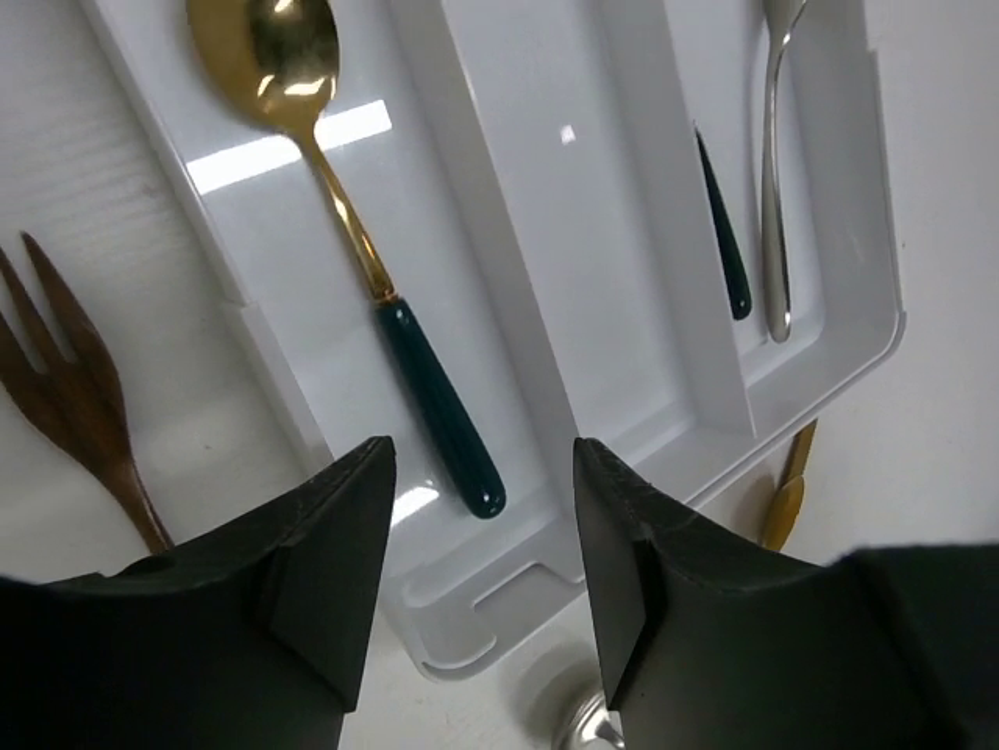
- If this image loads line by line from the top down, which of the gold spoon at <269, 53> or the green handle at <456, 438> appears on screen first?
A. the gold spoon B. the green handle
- A
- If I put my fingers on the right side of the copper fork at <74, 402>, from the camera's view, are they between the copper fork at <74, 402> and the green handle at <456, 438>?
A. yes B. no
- A
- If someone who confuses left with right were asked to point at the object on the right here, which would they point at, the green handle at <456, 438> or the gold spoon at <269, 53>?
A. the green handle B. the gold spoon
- B
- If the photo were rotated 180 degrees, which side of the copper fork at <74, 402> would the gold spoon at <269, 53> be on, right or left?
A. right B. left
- B
